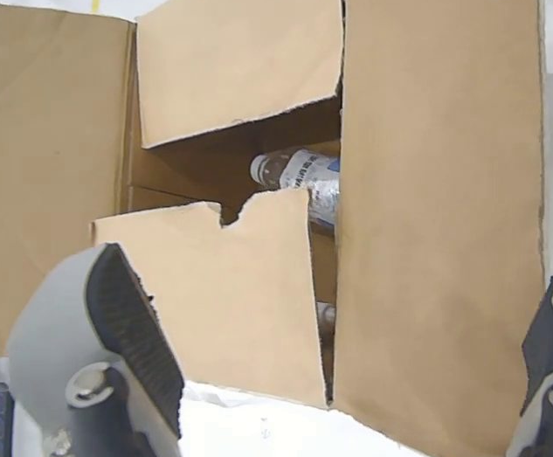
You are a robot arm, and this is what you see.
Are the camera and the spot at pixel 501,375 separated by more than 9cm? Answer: Yes.
